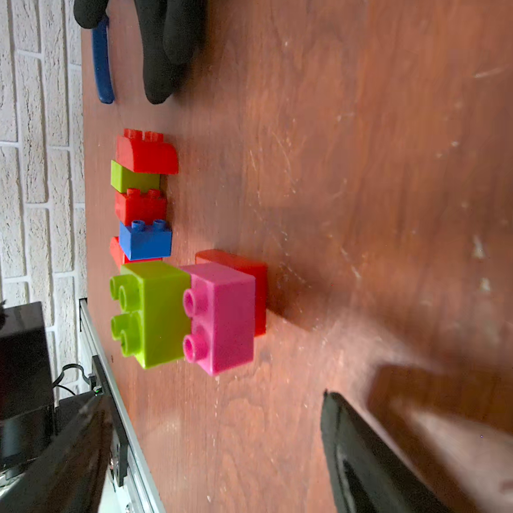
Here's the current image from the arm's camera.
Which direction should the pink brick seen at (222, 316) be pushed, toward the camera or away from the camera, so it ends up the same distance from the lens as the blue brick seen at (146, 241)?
away from the camera

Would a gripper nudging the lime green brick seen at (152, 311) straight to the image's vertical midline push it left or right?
right

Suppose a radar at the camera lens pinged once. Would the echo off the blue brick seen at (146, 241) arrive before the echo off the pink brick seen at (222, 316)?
no

